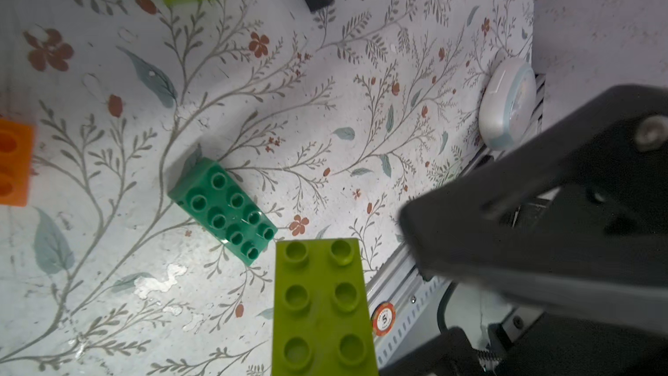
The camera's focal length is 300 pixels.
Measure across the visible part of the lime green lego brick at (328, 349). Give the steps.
True size ≈ 3.1 cm
Edge pixels: (273, 351), (373, 348)
Size in the image = √((373 - 273)² + (351 - 348)²) = 100 px
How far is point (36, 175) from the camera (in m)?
0.14
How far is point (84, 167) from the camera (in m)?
0.15
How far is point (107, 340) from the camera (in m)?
0.17
